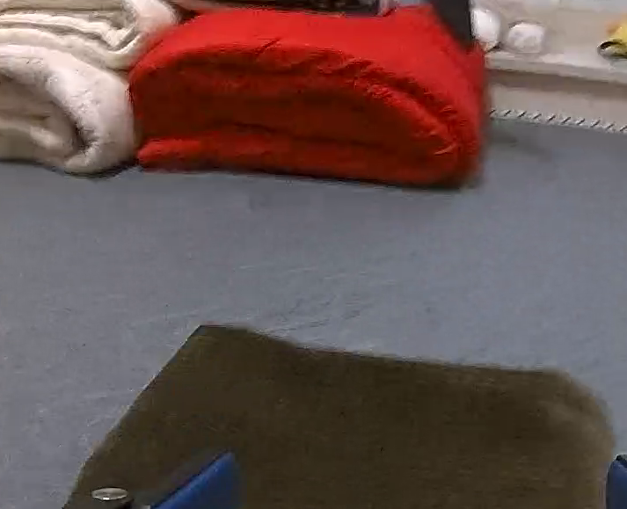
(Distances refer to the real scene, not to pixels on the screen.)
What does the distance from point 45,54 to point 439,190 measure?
0.728 meters

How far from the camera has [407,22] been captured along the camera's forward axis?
1026mm

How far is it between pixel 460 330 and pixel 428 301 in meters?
0.061

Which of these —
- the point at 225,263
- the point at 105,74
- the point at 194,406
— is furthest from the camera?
the point at 105,74

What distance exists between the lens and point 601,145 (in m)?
1.207

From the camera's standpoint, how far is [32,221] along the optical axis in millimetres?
914

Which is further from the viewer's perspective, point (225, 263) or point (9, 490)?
point (225, 263)

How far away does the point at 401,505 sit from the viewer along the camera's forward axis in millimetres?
324

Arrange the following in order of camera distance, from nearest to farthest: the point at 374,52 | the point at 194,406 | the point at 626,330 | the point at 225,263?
the point at 194,406 → the point at 626,330 → the point at 225,263 → the point at 374,52

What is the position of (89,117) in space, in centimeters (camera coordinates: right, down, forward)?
(-38.0, -23.0, 104.6)

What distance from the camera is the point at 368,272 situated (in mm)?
718

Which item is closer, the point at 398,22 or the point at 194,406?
the point at 194,406

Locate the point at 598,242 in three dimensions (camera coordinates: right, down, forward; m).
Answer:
(0.356, -0.019, 0.774)

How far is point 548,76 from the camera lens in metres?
1.341

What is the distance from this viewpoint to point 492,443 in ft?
1.134

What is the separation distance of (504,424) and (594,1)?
2007 mm

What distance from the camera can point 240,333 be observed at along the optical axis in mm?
433

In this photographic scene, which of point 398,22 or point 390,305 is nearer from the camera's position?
point 390,305

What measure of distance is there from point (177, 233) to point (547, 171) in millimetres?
610

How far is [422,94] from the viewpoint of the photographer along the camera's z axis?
0.912 m

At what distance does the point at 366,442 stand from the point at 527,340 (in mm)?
268

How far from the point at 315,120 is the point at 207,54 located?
197mm

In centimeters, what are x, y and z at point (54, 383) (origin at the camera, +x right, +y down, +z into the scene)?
(-23.0, 10.7, 53.8)
